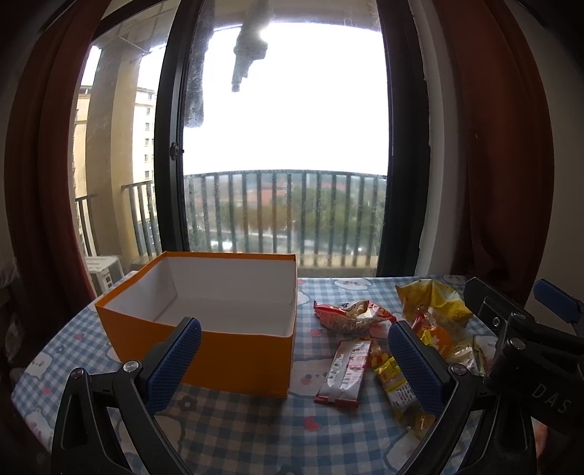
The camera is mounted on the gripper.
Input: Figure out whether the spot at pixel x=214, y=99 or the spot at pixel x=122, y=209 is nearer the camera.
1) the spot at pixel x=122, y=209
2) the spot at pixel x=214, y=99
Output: 2)
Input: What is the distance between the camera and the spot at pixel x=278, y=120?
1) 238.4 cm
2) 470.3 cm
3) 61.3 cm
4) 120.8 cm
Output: 3)
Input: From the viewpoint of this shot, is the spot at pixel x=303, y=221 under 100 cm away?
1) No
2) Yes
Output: 2)
